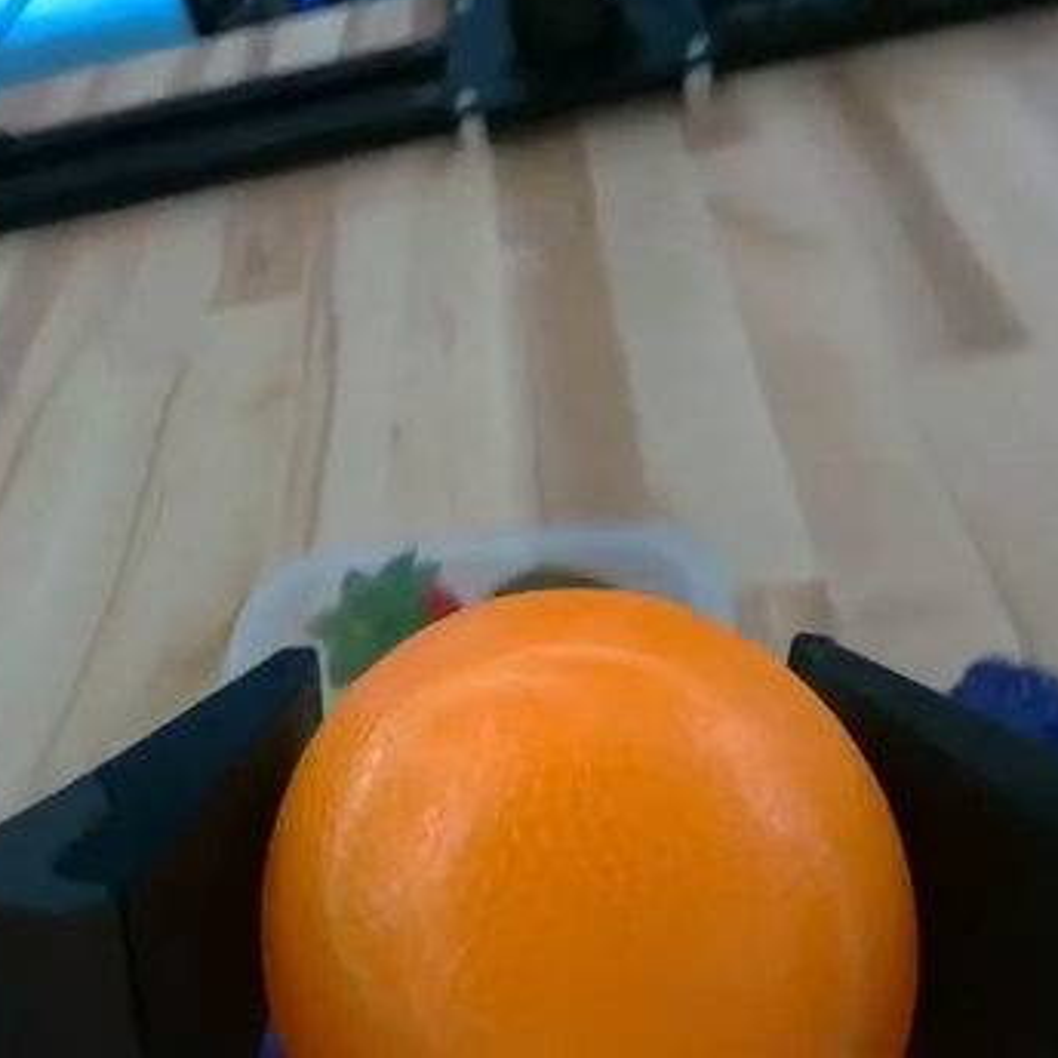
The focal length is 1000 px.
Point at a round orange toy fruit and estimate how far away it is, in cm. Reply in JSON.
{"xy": [585, 853], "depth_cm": 6.8}
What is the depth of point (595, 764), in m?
0.070
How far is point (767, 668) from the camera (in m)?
0.080
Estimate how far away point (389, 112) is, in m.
0.495
